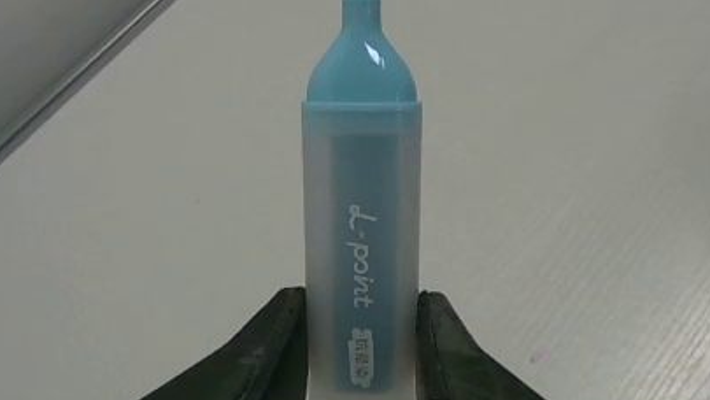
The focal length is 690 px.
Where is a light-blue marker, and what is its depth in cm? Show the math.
Location: (360, 107)
Opposite edges: (305, 216), (418, 216)
Size in the image = 418 - 305 = 113 px
Physical size ≈ 2.2 cm
Depth = focal length * physical size / size in the image = 690 * 2.2 / 113 = 13.4 cm
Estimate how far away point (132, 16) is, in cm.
62.7
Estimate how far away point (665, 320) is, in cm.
34.9
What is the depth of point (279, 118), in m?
0.489
